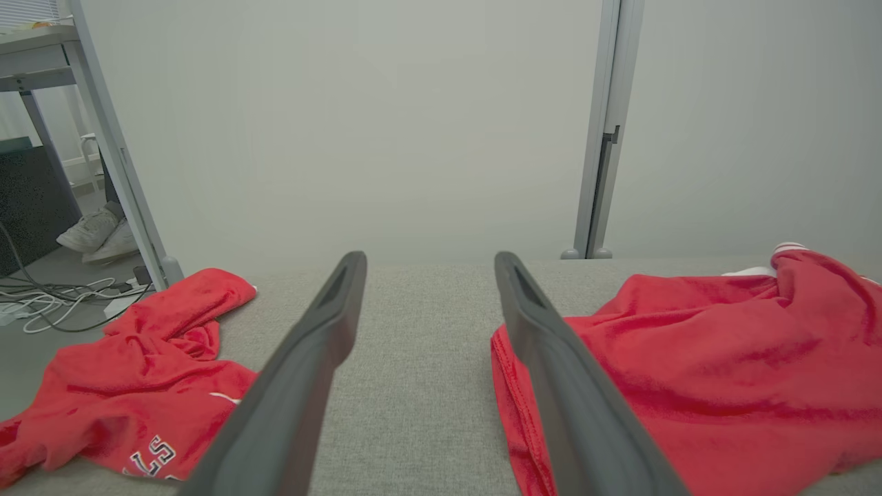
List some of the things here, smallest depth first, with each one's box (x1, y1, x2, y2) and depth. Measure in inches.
red cloth garment: [491, 244, 882, 496]; 8.3 in
red cloth garment: [0, 269, 256, 488]; 8.8 in
white partition panel: [601, 0, 882, 258]; 24.3 in
white partition panel: [83, 0, 602, 273]; 26.8 in
gray shoe: [57, 207, 119, 254]; 47.6 in
gray shoe: [82, 219, 139, 265]; 50.6 in

